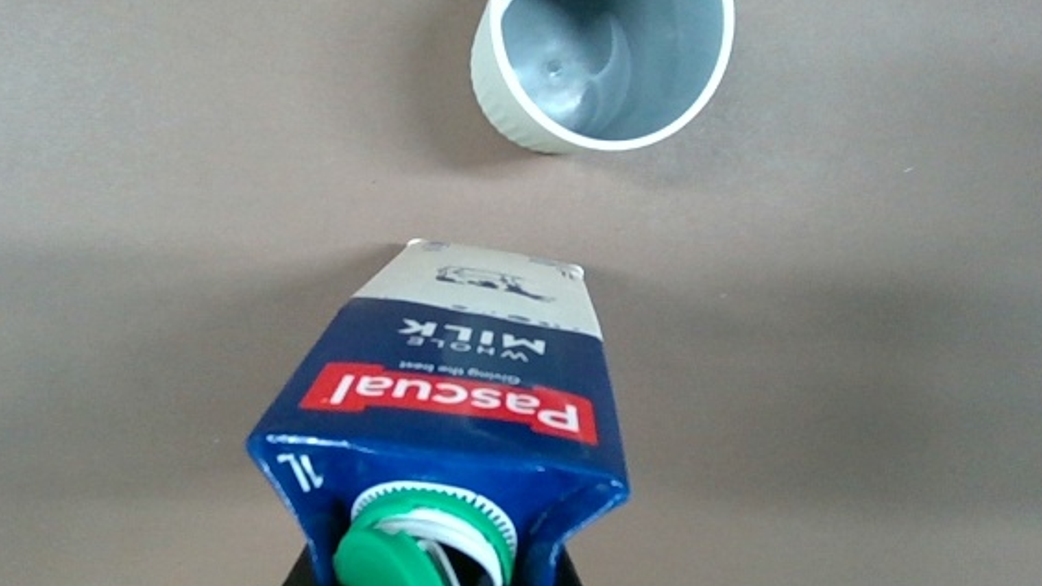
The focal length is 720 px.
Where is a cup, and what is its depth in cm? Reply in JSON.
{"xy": [603, 41], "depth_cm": 32.6}
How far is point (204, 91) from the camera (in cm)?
30.9
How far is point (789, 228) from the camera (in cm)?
34.9
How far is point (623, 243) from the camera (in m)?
0.341
